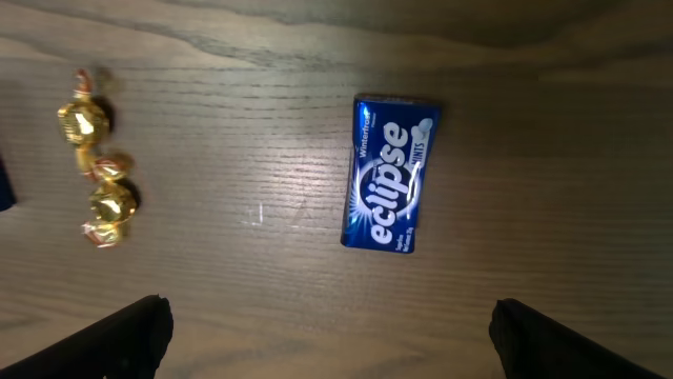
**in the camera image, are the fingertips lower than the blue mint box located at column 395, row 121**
Yes.

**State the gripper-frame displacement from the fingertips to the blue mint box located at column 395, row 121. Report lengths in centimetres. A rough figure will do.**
3 centimeters to the right, 3 centimeters up, 8 centimeters forward.

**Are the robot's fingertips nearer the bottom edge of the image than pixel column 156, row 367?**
No.

